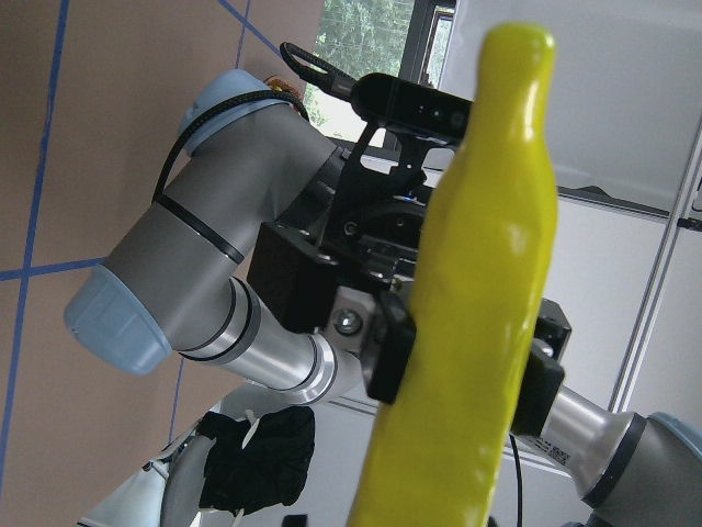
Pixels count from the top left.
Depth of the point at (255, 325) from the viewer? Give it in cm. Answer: 41.4 cm
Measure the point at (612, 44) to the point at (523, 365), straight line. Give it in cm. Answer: 273.3 cm
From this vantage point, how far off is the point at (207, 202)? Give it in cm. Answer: 35.1 cm
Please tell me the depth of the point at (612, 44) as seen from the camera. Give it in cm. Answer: 236.1 cm
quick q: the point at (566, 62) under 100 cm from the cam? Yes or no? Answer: no
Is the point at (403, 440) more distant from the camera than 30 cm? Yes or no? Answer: no
